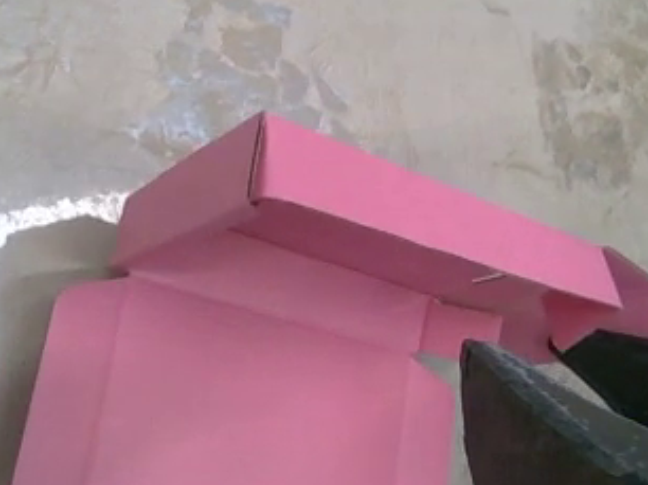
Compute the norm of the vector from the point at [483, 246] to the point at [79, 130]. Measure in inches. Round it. 5 in
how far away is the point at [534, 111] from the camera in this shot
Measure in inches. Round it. 16 in
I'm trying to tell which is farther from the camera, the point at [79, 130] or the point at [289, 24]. the point at [289, 24]
